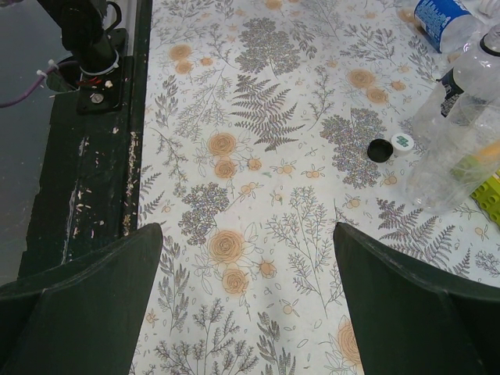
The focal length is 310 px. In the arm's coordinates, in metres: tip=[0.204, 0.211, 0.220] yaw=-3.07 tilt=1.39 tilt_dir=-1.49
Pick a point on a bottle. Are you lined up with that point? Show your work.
Bottle: pixel (478, 66)
Going straight down, the gripper lands at: (259, 303)
Error right in the image ≈ 0.218 m
Error up in the image ≈ 0.192 m
Image right, in the arm's axes = (cos(yaw), sin(yaw)) = (cos(-3.07), sin(-3.07)) = (-0.997, -0.072)
Image up, in the arm's axes = (-sin(yaw), cos(yaw)) = (0.072, -0.997)
Move = error right × image right + error up × image up = 0.218 × (-0.997, -0.072) + 0.192 × (0.072, -0.997) = (-0.204, -0.207) m
New position = tip + move = (0.204, 0.211) + (-0.204, -0.207) = (0.000, 0.004) m
Length of the move = √((-0.204)² + (-0.207)²) = 0.291 m
Lined up (within 0.02 m)? 0.291 ≥ 0.02, so no
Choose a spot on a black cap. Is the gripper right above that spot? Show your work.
Black cap: pixel (380, 150)
Going straight down, the gripper lands at: (259, 303)
Error right in the image ≈ 0.161 m
Error up in the image ≈ 0.184 m
Image right, in the arm's axes = (cos(yaw), sin(yaw)) = (cos(-3.07), sin(-3.07)) = (-0.997, -0.072)
Image up, in the arm's axes = (-sin(yaw), cos(yaw)) = (0.072, -0.997)
Move = error right × image right + error up × image up = 0.161 × (-0.997, -0.072) + 0.184 × (0.072, -0.997) = (-0.147, -0.195) m
New position = tip + move = (0.204, 0.211) + (-0.147, -0.195) = (0.057, 0.016) m
Length of the move = √((-0.147)² + (-0.195)²) = 0.244 m
Lined up (within 0.02 m)? 0.244 ≥ 0.02, so no
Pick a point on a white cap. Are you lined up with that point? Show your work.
White cap: pixel (401, 142)
Going straight down, the gripper lands at: (259, 303)
Error right in the image ≈ 0.187 m
Error up in the image ≈ 0.191 m
Image right, in the arm's axes = (cos(yaw), sin(yaw)) = (cos(-3.07), sin(-3.07)) = (-0.997, -0.072)
Image up, in the arm's axes = (-sin(yaw), cos(yaw)) = (0.072, -0.997)
Move = error right × image right + error up × image up = 0.187 × (-0.997, -0.072) + 0.191 × (0.072, -0.997) = (-0.173, -0.204) m
New position = tip + move = (0.204, 0.211) + (-0.173, -0.204) = (0.031, 0.007) m
Length of the move = √((-0.173)² + (-0.204)²) = 0.267 m
Lined up (within 0.02 m)? 0.267 ≥ 0.02, so no
